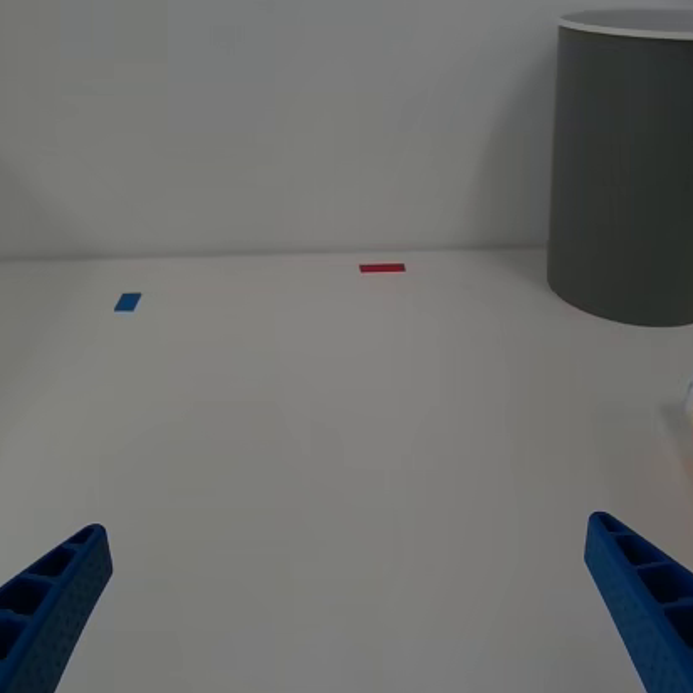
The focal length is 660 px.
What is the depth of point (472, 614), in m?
0.320
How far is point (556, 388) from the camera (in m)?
0.484
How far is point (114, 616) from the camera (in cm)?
31.9
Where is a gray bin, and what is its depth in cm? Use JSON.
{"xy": [648, 182], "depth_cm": 49.0}
